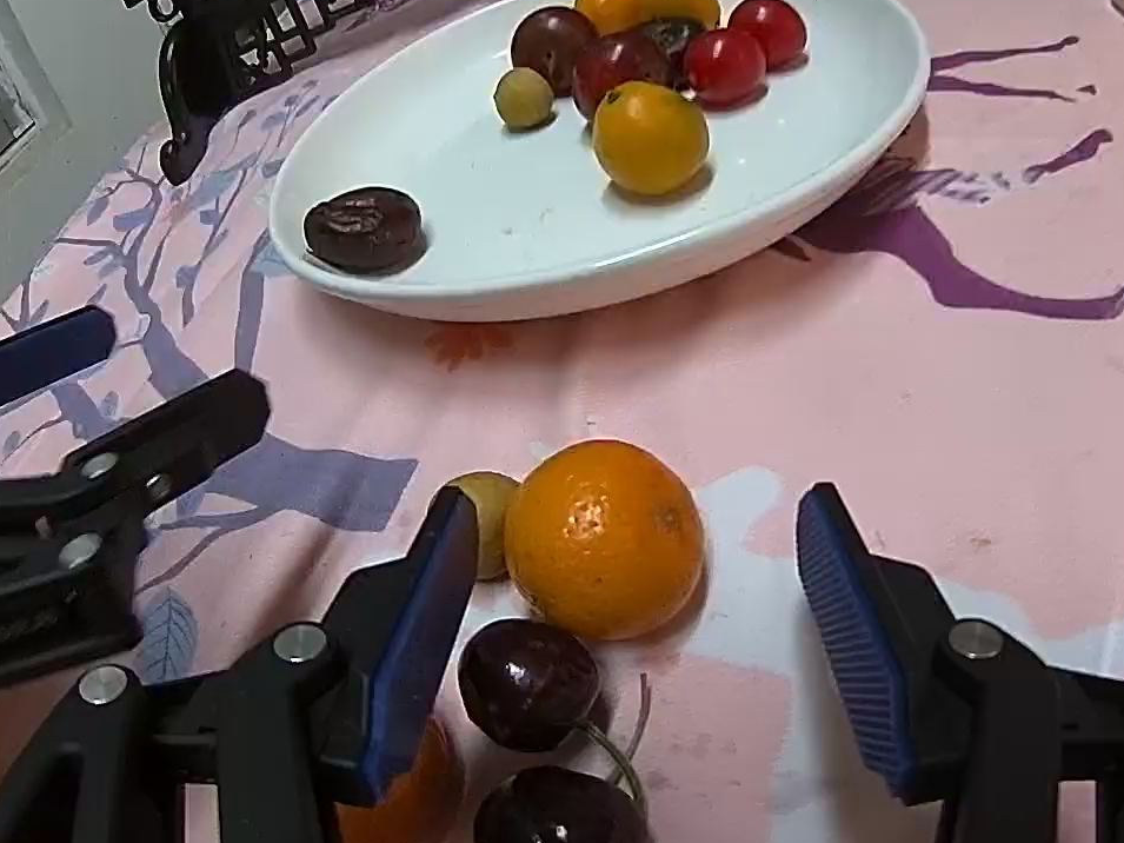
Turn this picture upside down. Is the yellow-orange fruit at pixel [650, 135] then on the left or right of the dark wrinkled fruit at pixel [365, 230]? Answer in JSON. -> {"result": "left"}
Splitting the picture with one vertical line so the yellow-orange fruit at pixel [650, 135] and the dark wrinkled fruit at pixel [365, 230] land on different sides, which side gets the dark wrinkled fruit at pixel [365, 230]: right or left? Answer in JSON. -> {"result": "left"}
